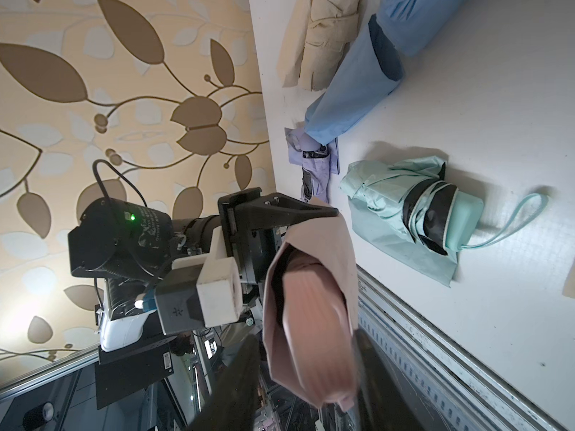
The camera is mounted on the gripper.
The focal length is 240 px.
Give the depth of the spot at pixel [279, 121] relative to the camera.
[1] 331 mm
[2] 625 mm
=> 2
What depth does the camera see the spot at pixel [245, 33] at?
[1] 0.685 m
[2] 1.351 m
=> 1
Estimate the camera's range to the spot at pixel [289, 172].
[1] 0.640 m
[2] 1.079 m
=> 1
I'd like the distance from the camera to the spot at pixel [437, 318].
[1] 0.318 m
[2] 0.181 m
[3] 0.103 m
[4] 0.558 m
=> 1
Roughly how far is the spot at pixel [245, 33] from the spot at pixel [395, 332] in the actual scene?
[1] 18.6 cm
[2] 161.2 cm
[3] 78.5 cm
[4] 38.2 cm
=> 3
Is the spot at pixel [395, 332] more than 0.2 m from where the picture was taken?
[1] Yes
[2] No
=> 1
